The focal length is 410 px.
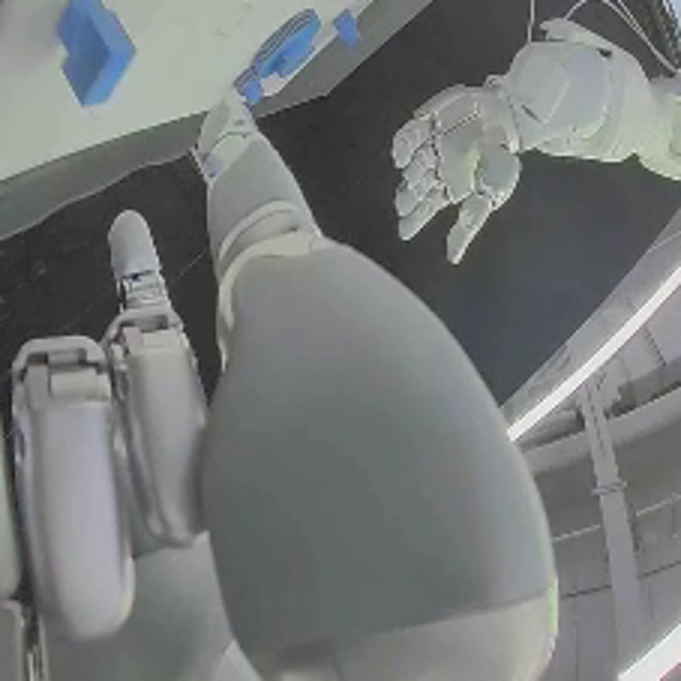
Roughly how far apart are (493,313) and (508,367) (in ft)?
0.663

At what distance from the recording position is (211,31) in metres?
0.178

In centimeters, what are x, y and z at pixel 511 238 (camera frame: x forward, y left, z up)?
(127.4, -56.9, 25.4)

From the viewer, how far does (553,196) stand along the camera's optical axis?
1.235 meters

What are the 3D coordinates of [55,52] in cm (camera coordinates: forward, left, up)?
(9.8, 9.3, 7.9)

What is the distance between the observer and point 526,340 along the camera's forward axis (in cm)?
143.5

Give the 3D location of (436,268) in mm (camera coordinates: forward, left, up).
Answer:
(1271, -307, 177)

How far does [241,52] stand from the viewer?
24.0 centimetres

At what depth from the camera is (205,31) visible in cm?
17.3

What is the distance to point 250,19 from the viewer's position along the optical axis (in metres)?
0.199

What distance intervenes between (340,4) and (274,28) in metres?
0.090

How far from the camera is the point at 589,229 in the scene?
131.3cm

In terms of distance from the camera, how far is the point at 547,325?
1425 mm

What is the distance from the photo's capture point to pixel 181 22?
14.6 centimetres
